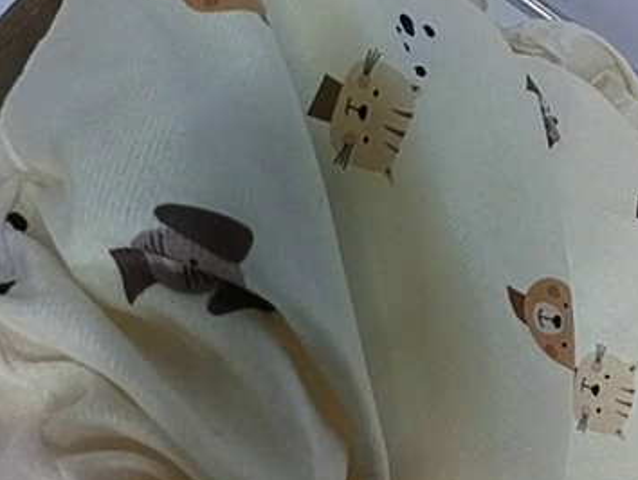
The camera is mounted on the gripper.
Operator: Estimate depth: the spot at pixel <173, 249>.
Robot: ~96 millimetres
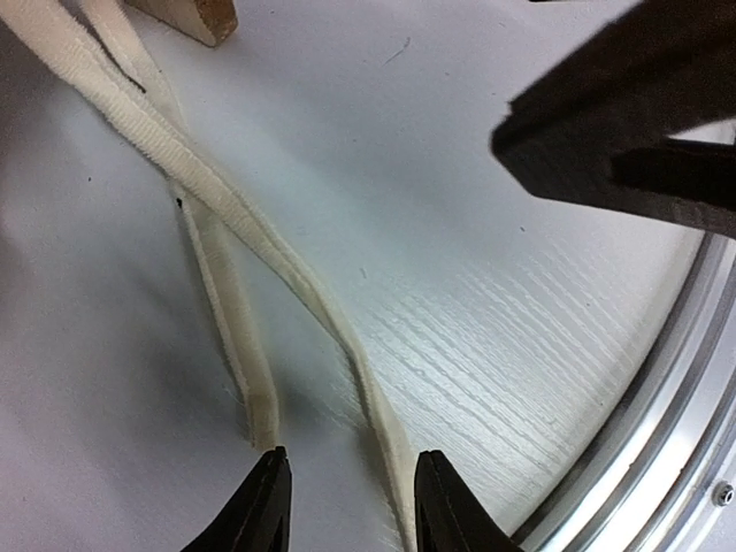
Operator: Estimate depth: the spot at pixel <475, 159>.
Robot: ~125 millimetres
